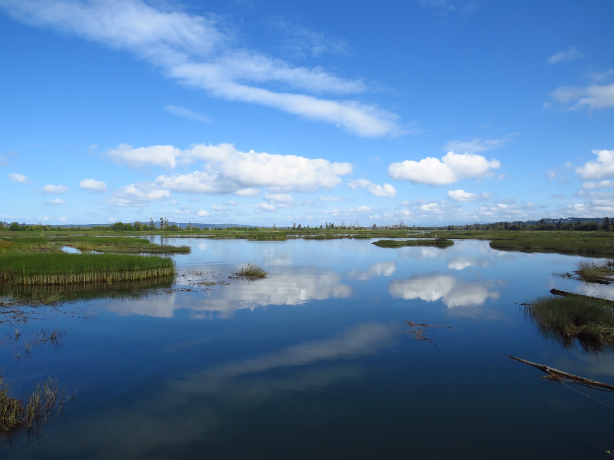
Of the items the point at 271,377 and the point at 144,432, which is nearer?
the point at 144,432

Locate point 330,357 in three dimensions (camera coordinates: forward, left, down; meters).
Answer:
(9.51, -0.63, 3.38)

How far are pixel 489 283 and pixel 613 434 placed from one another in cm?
1561

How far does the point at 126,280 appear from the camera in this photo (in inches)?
784

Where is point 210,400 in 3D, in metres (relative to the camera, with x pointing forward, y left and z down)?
(7.25, 1.96, 3.45)

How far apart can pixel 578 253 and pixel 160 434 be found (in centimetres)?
4585

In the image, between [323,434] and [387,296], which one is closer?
[323,434]

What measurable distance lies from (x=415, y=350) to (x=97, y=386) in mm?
7931

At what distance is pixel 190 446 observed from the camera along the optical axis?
5910 mm

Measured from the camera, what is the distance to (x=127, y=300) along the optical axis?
15883mm

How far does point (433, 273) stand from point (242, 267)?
13.1 metres

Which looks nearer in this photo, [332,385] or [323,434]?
[323,434]

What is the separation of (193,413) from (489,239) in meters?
75.0

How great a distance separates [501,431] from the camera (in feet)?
20.9

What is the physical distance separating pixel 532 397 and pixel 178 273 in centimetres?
2056

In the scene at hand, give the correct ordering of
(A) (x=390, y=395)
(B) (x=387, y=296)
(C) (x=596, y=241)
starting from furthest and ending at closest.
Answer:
1. (C) (x=596, y=241)
2. (B) (x=387, y=296)
3. (A) (x=390, y=395)

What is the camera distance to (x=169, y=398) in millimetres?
7305

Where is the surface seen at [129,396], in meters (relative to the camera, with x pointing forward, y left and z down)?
(7.38, 3.65, 3.43)

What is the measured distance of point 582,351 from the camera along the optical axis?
10.1 meters

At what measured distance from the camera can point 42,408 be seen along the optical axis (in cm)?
661

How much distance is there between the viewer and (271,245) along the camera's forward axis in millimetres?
50375

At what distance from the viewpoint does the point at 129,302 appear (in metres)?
15.5

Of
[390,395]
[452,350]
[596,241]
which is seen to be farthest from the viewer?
[596,241]
